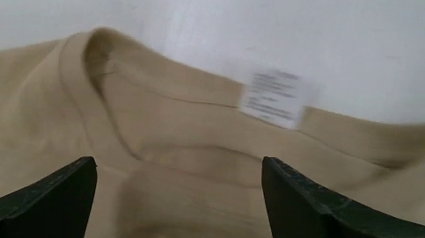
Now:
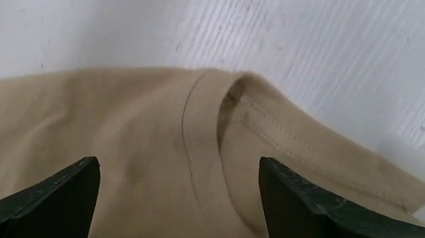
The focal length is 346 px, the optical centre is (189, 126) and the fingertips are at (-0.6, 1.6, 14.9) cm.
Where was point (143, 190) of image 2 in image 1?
[48, 144]
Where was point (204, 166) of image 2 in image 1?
[93, 116]
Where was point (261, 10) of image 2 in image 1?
out of view
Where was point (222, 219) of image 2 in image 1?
[114, 157]
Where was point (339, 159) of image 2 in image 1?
[193, 85]
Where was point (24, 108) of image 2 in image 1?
out of view
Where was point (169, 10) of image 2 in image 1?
out of view
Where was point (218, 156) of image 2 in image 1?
[102, 106]
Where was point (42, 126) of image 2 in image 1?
out of view
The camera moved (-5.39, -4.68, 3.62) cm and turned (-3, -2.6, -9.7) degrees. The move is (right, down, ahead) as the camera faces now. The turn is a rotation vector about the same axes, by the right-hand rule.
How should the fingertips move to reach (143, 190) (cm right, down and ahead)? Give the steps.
Match in image 1: (48, 144)
Lens distortion: small
Corrected for the turn = (48, 144) rotated by (3, 2.6, 9.7) degrees = (66, 104)
Shift in y = 104 - 190 = -86 px
Pixels from centre = 104 - 126 = -22 px
Depth = (focal length * move down - pixels from centre * move ahead) / shift = (346 * (-4.68) - (-22) * 3.62) / (-86) = (-1619.28 - (-79.64)) / (-86) = -1539.64 / (-86) = 17.9 cm
Right of the camera = (x - centre x) * depth / focal length = (143 - 189) * 17.9 / 346 = -2.4 cm
Down from the camera = (y - centre y) * depth / focal length = (190 - 126) * 17.9 / 346 = 3.3 cm
From the fingertips = (right, down, depth) - fingertips = (-2.4, 3.3, 17.9) - (-0.6, 1.6, 14.9) = (-1.8, 1.7, 3.0) cm
Would closing now pinch that exact spot? no
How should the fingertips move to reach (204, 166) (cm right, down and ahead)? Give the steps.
Match in image 1: (93, 116)
Lens distortion: small
Corrected for the turn = (93, 116) rotated by (3, 2.6, 9.7) degrees = (114, 84)
Shift in x = 114 - 204 = -90 px
Pixels from centre = 114 - 189 = -75 px
Depth = (focal length * move right - pixels from centre * move ahead) / shift = (346 * (-5.39) - (-75) * 3.62) / (-90) = (-1864.94 - (-271.5)) / (-90) = -1593.44 / (-90) = 17.7 cm
Right of the camera = (x - centre x) * depth / focal length = (204 - 189) * 17.7 / 346 = 0.8 cm
Down from the camera = (y - centre y) * depth / focal length = (166 - 126) * 17.7 / 346 = 2.0 cm
From the fingertips = (right, down, depth) - fingertips = (0.8, 2.0, 17.7) - (-0.6, 1.6, 14.9) = (1.4, 0.4, 2.8) cm
Would closing now pinch that exact spot? no
